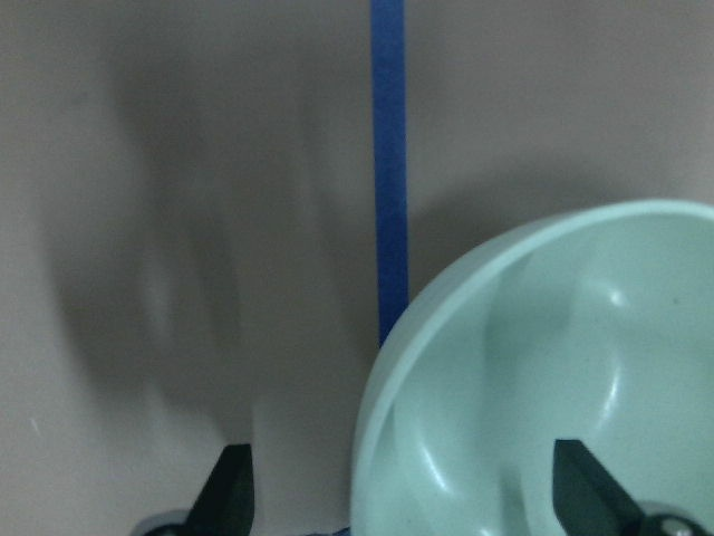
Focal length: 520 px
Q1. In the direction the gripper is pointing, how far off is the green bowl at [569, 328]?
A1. 1.5cm

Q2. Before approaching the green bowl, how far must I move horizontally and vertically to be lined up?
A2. right 5.6cm, up 3.7cm

